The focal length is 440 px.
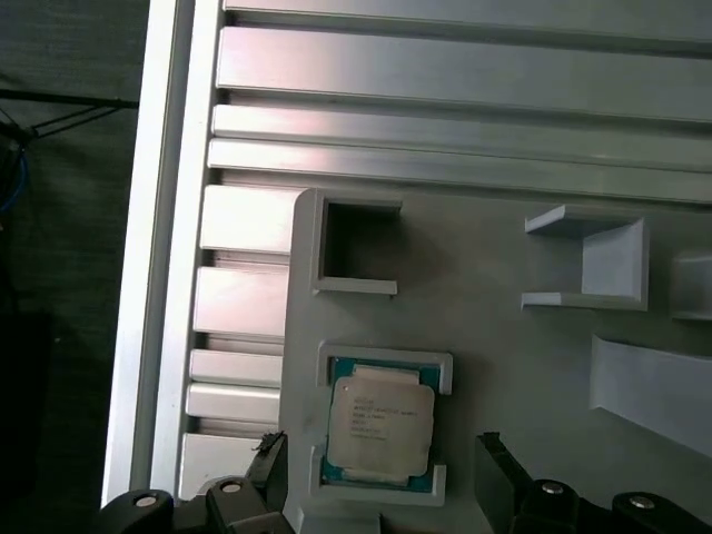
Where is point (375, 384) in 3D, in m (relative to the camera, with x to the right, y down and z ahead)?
(0.009, 0.048, 0.187)

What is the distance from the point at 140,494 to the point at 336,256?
0.126m

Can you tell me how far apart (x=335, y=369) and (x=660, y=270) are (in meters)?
0.156

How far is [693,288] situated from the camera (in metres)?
0.190

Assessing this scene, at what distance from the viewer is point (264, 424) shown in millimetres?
209

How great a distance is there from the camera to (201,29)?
21.8 centimetres

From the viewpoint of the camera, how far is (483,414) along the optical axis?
200 mm

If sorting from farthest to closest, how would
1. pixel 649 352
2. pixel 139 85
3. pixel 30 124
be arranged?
pixel 139 85 → pixel 30 124 → pixel 649 352

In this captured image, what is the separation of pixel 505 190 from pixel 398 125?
61mm

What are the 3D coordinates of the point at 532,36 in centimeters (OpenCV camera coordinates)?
(8.8, -11.6, 21.6)

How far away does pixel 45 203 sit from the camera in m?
1.081

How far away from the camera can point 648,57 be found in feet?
0.698

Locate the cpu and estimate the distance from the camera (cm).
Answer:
(378, 421), 18.5 cm

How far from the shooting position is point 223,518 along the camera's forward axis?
9.0 cm

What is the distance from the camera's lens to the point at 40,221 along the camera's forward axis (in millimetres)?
1077

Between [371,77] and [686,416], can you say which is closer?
[686,416]

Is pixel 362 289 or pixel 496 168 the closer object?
pixel 362 289

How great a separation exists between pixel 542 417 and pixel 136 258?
20.5 cm
